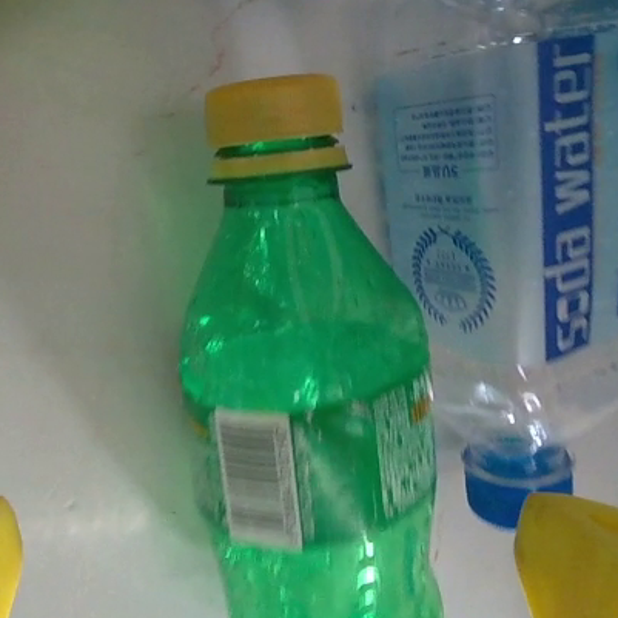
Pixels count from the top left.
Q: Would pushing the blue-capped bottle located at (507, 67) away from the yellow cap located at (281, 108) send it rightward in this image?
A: yes
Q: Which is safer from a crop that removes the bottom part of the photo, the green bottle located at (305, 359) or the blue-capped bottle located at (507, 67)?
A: the blue-capped bottle
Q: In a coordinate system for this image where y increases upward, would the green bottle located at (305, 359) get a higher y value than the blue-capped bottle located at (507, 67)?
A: no
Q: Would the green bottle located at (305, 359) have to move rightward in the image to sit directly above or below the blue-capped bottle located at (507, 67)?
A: yes
